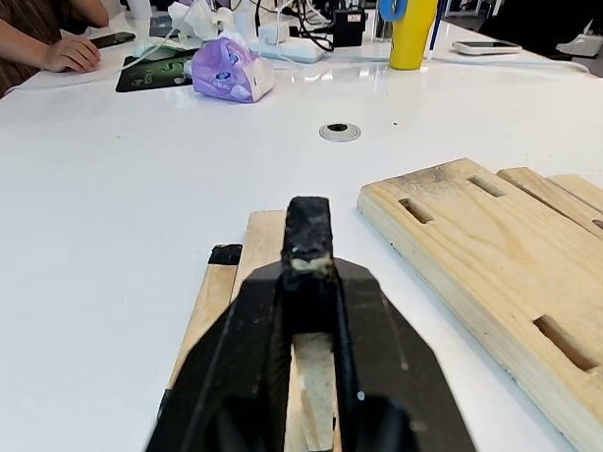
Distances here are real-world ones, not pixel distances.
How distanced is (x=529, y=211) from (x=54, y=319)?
1.148 ft

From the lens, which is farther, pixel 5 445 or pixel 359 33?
pixel 359 33

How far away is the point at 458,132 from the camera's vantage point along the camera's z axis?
1.261 ft

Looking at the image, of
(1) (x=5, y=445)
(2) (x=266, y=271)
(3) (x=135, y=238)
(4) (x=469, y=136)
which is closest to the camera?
(2) (x=266, y=271)

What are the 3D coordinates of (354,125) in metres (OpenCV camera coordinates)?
(0.069, -0.132, 0.401)

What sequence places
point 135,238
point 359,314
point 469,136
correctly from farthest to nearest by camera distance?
1. point 469,136
2. point 135,238
3. point 359,314

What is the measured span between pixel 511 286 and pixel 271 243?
159 mm

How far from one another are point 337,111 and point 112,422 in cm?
41.6

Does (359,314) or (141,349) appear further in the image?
(141,349)

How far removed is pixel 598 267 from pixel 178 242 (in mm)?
299

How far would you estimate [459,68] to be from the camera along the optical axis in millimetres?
574

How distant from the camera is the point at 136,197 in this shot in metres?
0.29

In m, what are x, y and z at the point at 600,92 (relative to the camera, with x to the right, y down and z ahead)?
(0.492, -0.219, 0.486)

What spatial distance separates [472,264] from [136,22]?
112.8 centimetres

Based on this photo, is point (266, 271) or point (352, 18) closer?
point (266, 271)

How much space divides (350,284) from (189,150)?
1.081 ft

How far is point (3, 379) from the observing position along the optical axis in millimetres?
164

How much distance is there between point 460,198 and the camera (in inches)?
9.58

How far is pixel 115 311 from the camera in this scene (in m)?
0.20

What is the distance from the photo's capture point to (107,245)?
24.2cm

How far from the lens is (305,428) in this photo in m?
0.10

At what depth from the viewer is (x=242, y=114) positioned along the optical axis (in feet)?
1.40

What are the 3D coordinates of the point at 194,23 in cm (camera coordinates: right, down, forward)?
(-21.6, -41.0, 64.1)
